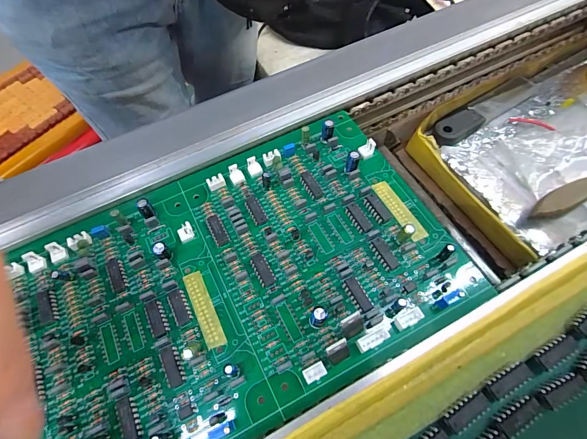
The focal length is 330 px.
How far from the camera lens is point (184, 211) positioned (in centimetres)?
20.0

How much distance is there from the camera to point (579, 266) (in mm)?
167

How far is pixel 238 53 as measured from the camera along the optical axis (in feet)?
1.796

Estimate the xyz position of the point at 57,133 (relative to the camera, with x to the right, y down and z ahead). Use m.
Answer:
(-0.437, -0.159, 0.610)

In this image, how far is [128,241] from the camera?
0.622 ft

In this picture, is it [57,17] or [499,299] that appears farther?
[57,17]

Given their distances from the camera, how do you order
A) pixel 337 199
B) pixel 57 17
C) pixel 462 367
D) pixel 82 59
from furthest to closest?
pixel 82 59 > pixel 57 17 > pixel 337 199 > pixel 462 367

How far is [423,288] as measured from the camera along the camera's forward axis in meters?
0.172

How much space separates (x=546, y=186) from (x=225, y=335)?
295 mm

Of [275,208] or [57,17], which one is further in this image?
[57,17]

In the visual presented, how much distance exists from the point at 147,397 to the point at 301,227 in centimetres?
11.5

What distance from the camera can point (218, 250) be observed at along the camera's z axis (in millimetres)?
186

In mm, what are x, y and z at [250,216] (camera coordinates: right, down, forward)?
(-26, -1, 194)

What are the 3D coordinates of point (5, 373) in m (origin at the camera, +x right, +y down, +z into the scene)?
(-0.084, 0.045, 0.093)

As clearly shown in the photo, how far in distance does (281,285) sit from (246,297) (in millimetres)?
19

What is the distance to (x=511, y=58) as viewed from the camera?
0.985 feet

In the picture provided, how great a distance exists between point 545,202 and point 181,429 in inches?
12.01

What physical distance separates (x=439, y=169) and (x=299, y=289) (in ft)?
0.640

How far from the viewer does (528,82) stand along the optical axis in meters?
0.352

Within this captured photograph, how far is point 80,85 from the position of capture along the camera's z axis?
0.383 meters

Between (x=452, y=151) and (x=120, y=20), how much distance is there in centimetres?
35.8

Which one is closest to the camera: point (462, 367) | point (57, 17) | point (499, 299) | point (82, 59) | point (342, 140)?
point (462, 367)
